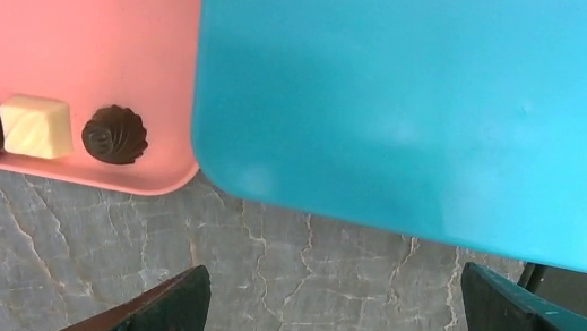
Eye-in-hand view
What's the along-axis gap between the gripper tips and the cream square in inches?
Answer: 3.4 inches.
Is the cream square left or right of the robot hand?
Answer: Left.
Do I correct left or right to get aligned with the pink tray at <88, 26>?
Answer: Left.
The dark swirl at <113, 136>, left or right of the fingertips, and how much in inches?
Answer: Left by 4.1 inches.
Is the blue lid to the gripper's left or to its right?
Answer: Right.
